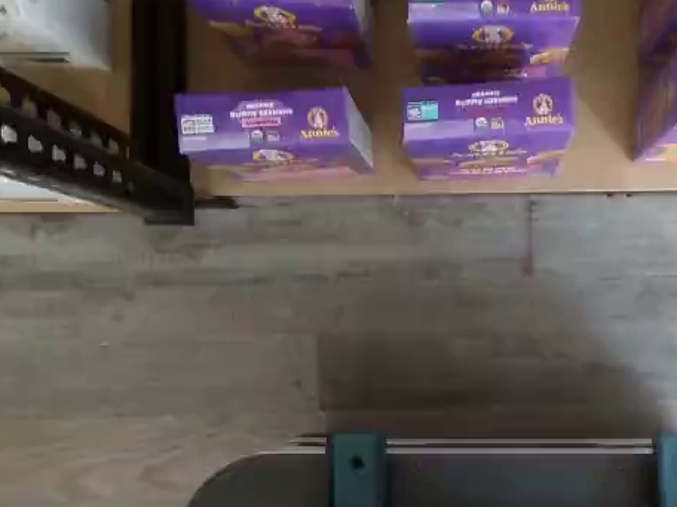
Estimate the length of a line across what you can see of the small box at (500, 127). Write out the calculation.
True size ≈ 13.7 cm
Opposite edges: (403, 131), (573, 125)
Apparent size = √((573 − 403)² + (131 − 125)²) = 170 px
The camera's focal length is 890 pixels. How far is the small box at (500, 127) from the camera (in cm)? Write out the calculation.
Depth = focal length × true size / apparent size = 890 × 13.7 / 170 = 71.7 cm
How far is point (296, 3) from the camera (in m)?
0.77
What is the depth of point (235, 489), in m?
0.68
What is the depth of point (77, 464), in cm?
103.2
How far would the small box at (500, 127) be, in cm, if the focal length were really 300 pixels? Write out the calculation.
Depth = focal length × true size / apparent size = 300 × 13.7 / 170 = 24.2 cm
